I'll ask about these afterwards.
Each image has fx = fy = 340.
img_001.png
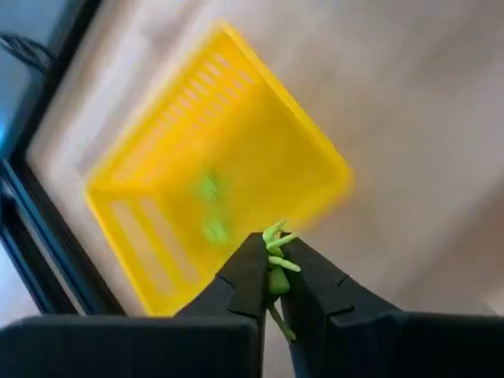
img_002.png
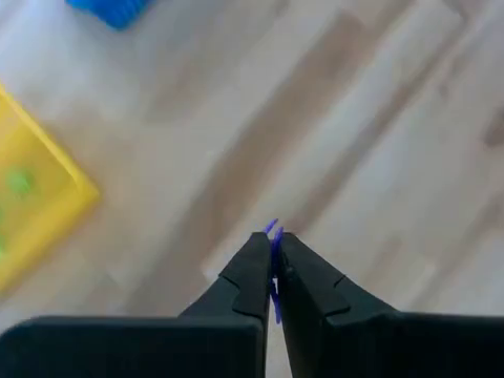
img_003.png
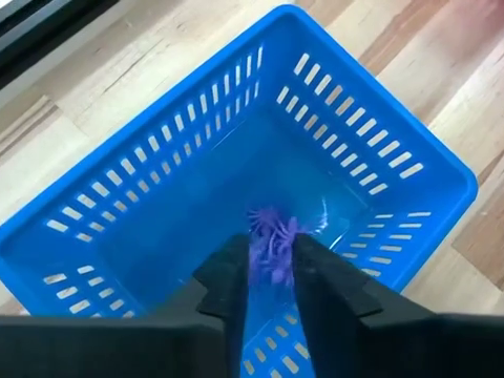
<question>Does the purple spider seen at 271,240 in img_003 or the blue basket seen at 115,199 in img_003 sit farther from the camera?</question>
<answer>the purple spider</answer>
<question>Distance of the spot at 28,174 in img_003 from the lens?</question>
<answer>16.9 centimetres</answer>
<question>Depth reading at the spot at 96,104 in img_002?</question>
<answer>27.5 centimetres</answer>
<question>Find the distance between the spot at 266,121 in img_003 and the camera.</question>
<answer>19.1 centimetres</answer>
